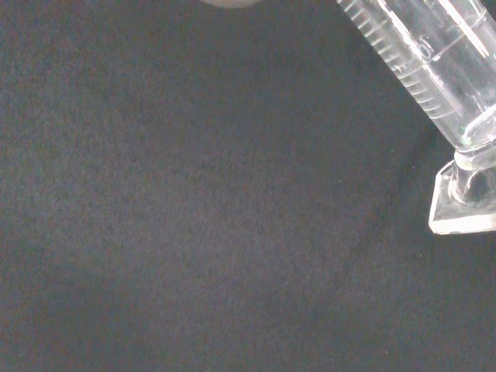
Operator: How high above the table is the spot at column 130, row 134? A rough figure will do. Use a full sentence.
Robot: The spot at column 130, row 134 is 0 in above the table.
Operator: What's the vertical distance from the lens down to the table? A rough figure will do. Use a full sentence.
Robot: The lens's height over the table is 12 in.
